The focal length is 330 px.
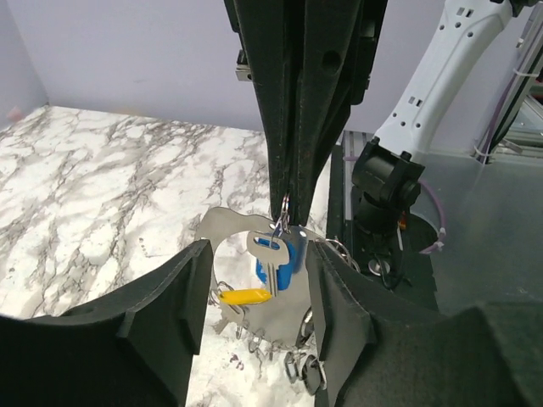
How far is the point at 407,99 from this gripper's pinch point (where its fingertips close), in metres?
0.361

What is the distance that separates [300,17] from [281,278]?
0.129m

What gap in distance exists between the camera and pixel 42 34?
2.385ft

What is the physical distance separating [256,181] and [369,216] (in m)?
0.222

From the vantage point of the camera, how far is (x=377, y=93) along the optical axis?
28.03 inches

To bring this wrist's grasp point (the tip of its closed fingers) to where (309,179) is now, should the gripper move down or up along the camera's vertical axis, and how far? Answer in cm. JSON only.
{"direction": "up", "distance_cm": 3.3}

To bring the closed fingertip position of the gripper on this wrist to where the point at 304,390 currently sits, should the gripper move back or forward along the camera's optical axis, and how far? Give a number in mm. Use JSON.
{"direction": "forward", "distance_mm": 202}

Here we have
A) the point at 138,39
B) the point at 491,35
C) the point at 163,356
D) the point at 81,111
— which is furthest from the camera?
the point at 81,111

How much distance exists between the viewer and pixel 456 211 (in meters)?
0.584

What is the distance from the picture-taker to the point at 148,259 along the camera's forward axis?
1.543 ft

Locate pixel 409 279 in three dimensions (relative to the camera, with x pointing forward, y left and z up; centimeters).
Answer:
(46.7, -19.0, -10.1)

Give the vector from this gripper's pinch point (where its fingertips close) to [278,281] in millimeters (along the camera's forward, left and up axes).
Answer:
(41, -9, -24)

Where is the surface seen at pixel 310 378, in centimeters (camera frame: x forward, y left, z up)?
(36.0, -3.9, -18.6)

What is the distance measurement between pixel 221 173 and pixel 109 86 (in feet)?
1.306

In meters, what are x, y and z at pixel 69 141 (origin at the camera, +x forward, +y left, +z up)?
(0.690, 0.428, 0.139)

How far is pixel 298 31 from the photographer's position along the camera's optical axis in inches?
5.30

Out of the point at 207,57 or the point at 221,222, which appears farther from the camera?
the point at 207,57

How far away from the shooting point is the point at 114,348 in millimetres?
62

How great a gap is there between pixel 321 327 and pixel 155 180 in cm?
54.5

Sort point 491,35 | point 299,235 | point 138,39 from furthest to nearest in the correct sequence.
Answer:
point 138,39 > point 491,35 > point 299,235

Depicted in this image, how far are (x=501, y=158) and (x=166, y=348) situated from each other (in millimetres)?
837

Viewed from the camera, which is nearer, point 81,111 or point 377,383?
point 377,383

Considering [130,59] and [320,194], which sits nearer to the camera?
[320,194]

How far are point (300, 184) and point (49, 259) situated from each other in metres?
0.451

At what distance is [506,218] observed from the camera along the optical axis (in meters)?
0.579

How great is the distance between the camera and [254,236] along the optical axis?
179mm

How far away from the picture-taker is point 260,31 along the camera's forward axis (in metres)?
0.133
